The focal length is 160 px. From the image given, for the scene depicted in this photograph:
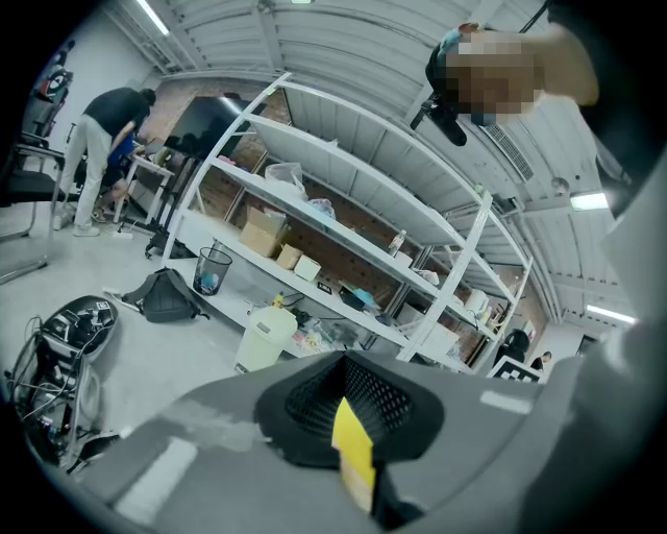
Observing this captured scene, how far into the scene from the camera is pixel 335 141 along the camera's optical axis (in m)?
1.046

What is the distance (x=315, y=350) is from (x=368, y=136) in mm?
1696

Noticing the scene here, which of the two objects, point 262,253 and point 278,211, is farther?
point 278,211

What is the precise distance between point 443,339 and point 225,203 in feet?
7.818

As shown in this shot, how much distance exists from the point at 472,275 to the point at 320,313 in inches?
62.45

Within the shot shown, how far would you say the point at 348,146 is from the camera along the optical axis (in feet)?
4.184

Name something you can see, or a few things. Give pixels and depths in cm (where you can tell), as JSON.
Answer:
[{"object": "black backpack", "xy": [168, 295]}, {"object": "white canister", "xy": [266, 335], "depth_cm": 63.3}, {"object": "person", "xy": [105, 137]}]

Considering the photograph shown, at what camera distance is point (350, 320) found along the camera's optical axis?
1483 mm

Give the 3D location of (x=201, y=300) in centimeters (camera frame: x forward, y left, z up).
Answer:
(98.7, 104.4, -23.9)

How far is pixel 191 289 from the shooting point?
34.64 inches

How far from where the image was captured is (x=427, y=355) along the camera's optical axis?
1014 mm

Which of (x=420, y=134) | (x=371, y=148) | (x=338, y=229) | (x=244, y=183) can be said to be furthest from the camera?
(x=420, y=134)

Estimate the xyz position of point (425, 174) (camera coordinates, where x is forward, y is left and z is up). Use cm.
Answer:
(108.6, -74.1, 79.4)

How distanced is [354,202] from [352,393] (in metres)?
1.521

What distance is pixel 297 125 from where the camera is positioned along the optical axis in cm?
126.5

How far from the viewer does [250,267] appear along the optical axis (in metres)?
1.405

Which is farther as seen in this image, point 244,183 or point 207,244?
point 207,244

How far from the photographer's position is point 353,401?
0.085 metres
